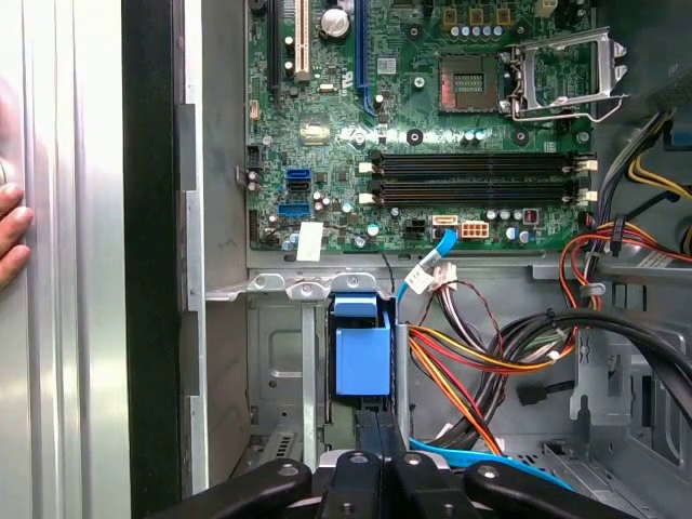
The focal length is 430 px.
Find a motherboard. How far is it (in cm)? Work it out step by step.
Pixel: (385, 137)
Endpoints: (248, 125), (590, 125)
Size in pixels = 590 − 248 = 342 px
Physical size ≈ 24.4 cm
Depth = focal length × physical size ÷ size in pixels = 430 × 24.4 ÷ 342 = 30.7 cm
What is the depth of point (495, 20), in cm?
30.1
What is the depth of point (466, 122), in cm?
30.4
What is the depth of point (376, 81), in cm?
30.5
